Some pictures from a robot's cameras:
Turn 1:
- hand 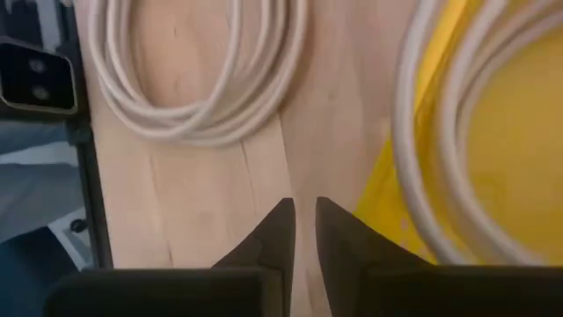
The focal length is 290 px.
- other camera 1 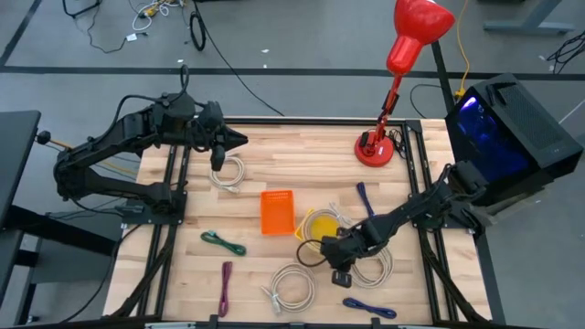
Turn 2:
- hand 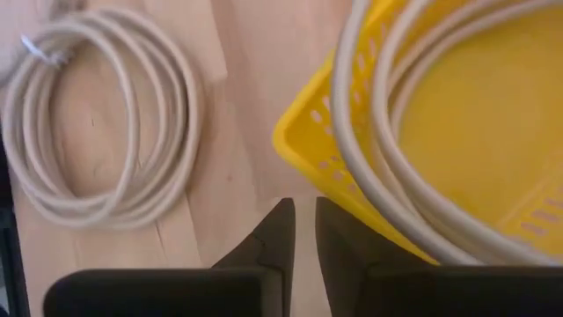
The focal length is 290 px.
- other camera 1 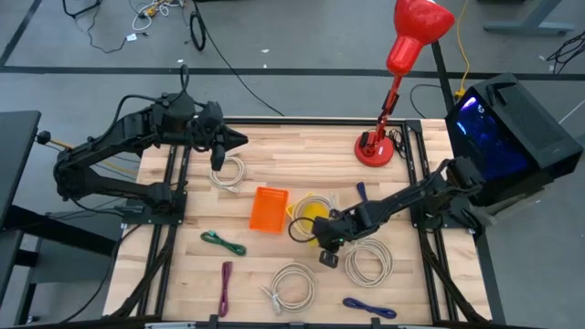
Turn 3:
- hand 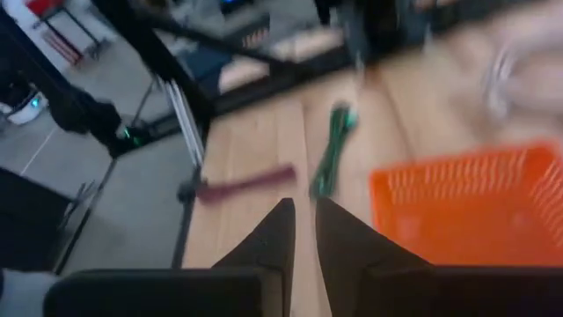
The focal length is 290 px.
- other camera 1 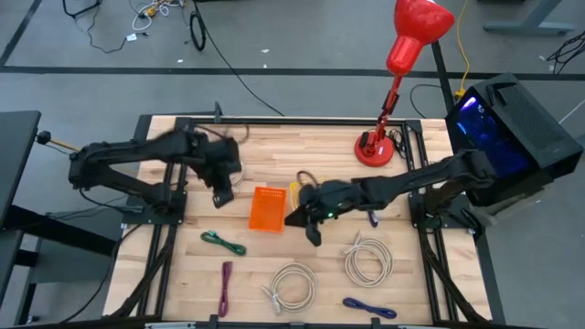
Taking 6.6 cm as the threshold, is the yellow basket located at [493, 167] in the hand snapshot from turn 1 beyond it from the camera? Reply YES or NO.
YES
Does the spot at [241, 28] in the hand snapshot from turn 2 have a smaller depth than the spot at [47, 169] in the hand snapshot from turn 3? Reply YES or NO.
YES
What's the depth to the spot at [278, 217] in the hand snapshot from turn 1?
roughly 8.4 cm
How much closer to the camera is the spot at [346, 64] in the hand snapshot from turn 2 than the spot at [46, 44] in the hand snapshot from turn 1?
11.9 cm
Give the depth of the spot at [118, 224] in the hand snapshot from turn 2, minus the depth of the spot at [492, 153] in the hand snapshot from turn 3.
-7.3 cm
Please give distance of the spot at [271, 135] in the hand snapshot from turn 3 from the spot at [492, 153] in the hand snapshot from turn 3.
roughly 31.2 cm
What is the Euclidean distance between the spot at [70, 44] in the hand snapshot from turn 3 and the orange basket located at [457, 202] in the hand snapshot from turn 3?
roughly 568.8 cm
